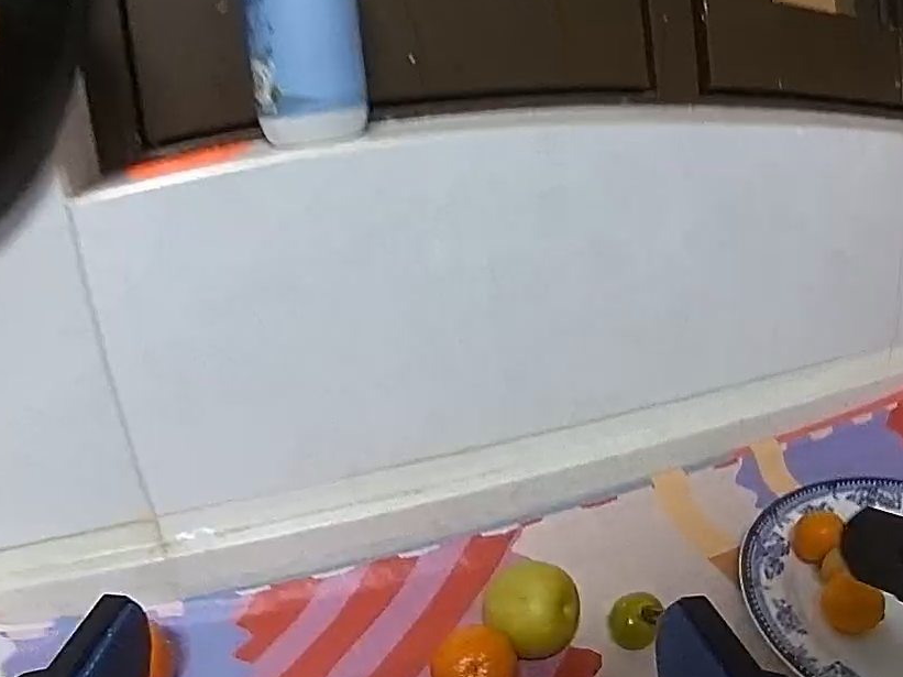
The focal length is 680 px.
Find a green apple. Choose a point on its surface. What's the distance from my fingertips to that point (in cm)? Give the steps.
Where the fingertips would meet: pixel (401, 592), depth ≈ 13.1 cm
Green apple: pixel (529, 599), depth ≈ 31.0 cm
Forward = object depth - fingertip depth = 31.0 - 13.1 = 17.9 cm
Right of the fingertips ≈ 6.0 cm
Down from the fingertips ≈ 5.2 cm
Distance = √(forward² + right² + down²) = √(17.9² + 6.0² + 5.2²) = 19.6 cm
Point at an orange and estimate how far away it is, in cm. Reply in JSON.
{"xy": [474, 668], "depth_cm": 28.8}
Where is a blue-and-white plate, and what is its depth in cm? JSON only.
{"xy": [895, 674], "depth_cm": 25.2}
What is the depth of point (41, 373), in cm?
32.2
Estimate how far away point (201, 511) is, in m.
0.379
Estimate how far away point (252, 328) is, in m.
0.342
